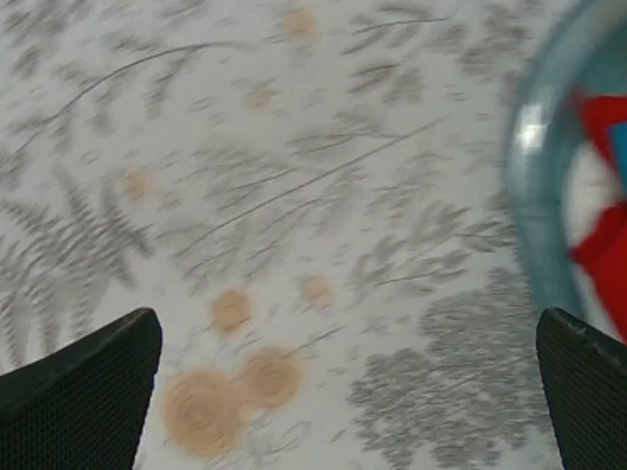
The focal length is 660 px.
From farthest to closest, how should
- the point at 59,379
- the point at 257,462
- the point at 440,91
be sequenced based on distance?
the point at 257,462
the point at 440,91
the point at 59,379

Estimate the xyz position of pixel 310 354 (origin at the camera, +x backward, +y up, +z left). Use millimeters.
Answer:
(-327, -59, 1)

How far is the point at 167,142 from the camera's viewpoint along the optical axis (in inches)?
13.43

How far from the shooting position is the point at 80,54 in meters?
0.35

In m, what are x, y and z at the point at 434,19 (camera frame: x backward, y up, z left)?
(-0.312, 0.103, -0.057)

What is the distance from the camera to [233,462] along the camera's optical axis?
1.104 ft

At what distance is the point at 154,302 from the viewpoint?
344 mm

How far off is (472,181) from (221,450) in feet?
0.60

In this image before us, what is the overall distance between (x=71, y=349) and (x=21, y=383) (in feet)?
0.06

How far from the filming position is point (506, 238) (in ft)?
1.01

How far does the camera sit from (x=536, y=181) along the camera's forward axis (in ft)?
0.74

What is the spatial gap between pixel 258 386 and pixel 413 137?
0.14m

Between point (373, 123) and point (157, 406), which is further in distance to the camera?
point (157, 406)

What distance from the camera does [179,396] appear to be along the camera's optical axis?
1.122 ft

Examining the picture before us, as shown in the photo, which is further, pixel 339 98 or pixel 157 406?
pixel 157 406

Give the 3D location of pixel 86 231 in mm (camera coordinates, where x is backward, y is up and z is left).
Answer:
(-351, 2, 117)

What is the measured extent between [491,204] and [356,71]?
0.09m

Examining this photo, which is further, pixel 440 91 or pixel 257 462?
pixel 257 462

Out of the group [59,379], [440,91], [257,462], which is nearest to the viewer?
[59,379]

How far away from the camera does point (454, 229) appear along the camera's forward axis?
0.31 meters

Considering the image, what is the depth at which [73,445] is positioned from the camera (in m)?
0.11

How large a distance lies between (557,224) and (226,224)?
0.551ft

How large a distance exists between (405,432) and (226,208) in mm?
141
